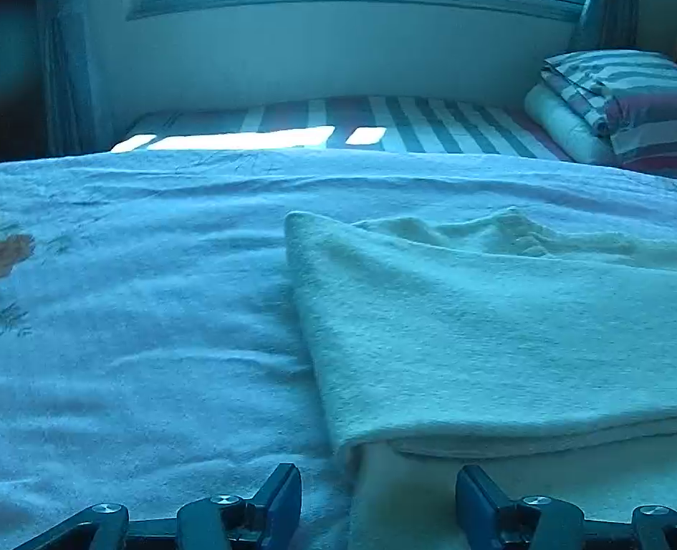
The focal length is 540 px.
What's the range from the camera to point column 197, row 536? In mm, please.
86
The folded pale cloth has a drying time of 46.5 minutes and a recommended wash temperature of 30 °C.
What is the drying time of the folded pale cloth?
Its drying time is 46.5 minutes.
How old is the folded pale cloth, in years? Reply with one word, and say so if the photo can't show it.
Unknown
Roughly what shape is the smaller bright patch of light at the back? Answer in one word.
Rectangular
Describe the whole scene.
A pale, folded piece of fabric lies on a light bluish sheet, with two dark gripper fingers at the bottom edge. Behind it is a striped bed with stacked bedding on the right and bright patches of light on it. The whole picture has a blue-green tint.
What depth does the camera see the bed located at column 57, row 355 at? In mm, please.
214
